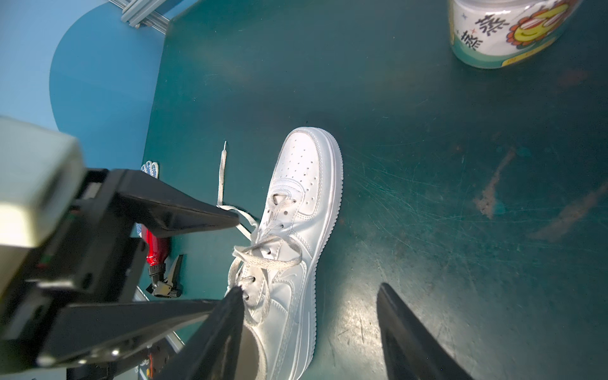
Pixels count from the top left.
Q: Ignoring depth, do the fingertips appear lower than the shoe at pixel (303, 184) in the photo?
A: Yes.
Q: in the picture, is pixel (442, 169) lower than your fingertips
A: No.
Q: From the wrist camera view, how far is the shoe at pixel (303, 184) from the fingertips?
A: Around 13.0 cm to the shoe at pixel (303, 184).
